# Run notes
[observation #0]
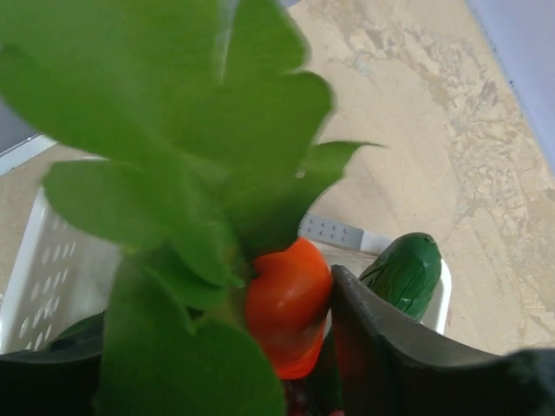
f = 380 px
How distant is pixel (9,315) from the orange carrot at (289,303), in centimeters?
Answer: 10.6 cm
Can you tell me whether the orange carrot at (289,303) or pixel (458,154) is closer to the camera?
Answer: The orange carrot at (289,303)
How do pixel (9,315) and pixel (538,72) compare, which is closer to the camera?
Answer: Pixel (9,315)
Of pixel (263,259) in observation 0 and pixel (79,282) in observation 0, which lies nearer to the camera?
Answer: Pixel (263,259) in observation 0
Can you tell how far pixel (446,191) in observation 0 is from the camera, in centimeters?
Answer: 31.9 cm
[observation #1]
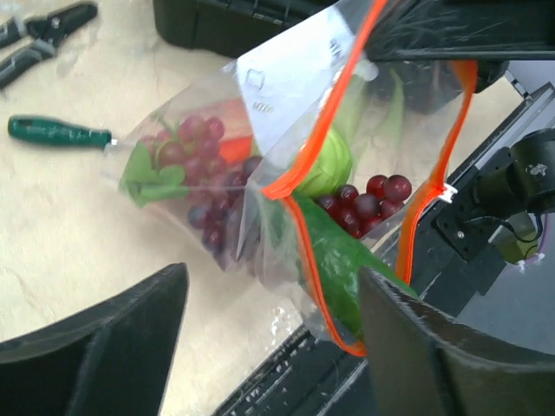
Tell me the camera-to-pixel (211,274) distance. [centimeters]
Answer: 38.4 cm
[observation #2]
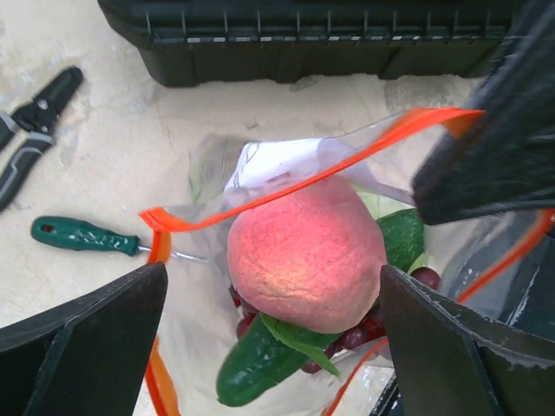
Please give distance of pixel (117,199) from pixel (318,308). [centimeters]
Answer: 26.7 cm
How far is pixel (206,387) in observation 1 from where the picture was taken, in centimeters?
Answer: 35.3 cm
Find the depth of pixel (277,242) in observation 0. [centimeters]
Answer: 10.9 cm
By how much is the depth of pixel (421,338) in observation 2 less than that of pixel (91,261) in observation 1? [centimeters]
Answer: 25.8 cm
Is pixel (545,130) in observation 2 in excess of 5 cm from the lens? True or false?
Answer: True
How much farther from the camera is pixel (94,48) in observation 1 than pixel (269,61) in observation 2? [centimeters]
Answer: 6.4 cm
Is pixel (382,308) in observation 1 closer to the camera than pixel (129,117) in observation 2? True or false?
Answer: True
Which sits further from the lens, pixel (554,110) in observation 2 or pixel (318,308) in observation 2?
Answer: Pixel (318,308) in observation 2
